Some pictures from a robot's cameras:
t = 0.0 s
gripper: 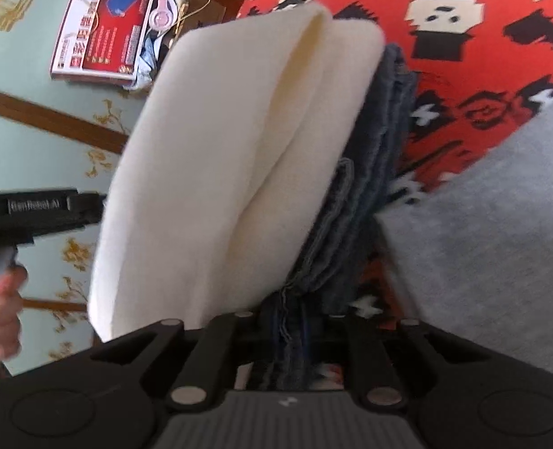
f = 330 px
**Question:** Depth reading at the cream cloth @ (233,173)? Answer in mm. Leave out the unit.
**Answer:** 118

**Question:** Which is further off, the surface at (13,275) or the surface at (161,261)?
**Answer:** surface at (13,275)

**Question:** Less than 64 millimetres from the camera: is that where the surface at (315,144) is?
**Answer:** nope

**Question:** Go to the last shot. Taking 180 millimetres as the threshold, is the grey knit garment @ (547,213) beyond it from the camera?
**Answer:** nope

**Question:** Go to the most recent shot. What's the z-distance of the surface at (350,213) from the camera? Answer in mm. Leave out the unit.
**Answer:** 147

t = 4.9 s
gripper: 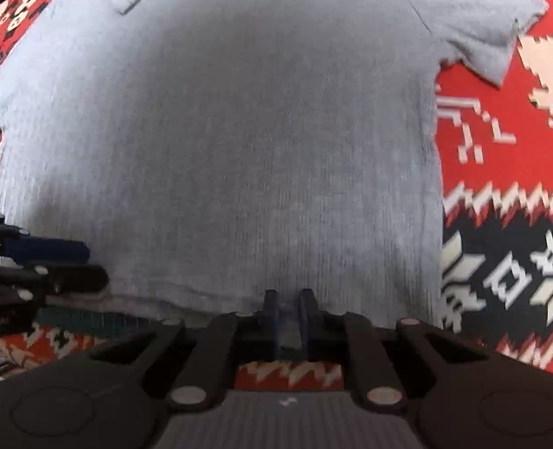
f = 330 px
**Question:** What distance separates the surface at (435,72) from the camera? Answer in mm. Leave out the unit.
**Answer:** 180

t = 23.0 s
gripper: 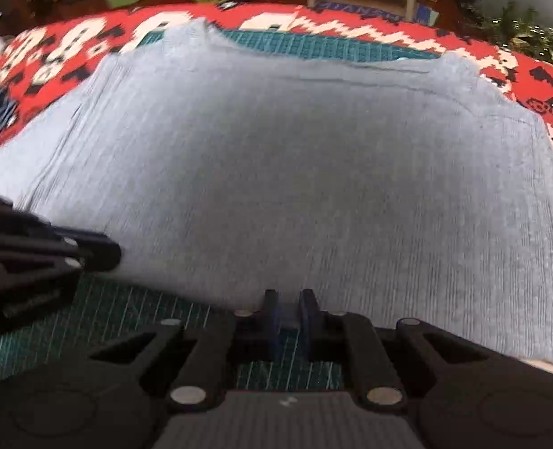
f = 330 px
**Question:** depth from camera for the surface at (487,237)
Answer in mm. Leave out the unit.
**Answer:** 173

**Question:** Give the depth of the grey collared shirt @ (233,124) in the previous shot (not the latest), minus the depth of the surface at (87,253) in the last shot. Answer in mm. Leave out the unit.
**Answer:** 45

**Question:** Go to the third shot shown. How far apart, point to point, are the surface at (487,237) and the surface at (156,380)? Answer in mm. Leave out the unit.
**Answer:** 191

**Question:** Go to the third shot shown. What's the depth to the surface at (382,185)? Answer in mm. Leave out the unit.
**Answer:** 191

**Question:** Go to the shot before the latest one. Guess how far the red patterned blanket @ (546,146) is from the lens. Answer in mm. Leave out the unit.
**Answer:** 161

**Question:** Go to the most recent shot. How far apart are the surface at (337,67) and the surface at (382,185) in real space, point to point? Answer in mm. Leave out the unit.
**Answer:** 107

